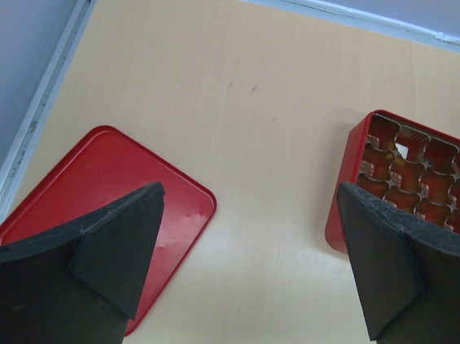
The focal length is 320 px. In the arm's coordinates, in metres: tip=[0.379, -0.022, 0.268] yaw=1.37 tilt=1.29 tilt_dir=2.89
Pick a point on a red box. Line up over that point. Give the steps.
Red box: at (429, 173)
Going straight down, the gripper lands at: (224, 248)
Error right in the image ~ 0.271 m
Error up in the image ~ 0.098 m
Image right, in the arm's axes = (cos(yaw), sin(yaw)) = (cos(1.37), sin(1.37)) = (0.199, 0.980)
Image up, in the arm's axes = (-sin(yaw), cos(yaw)) = (-0.980, 0.199)
Move = error right * image right + error up * image up = 0.271 * (0.199, 0.980) + 0.098 * (-0.980, 0.199) = (-0.042, 0.285) m
Target = tip + move = (0.379, -0.022) + (-0.042, 0.285) = (0.337, 0.263) m
Distance to move = sqrt((-0.042)**2 + 0.285**2) = 0.288 m
Already lined up (within 0.02 m)? 0.288 >= 0.02, so no
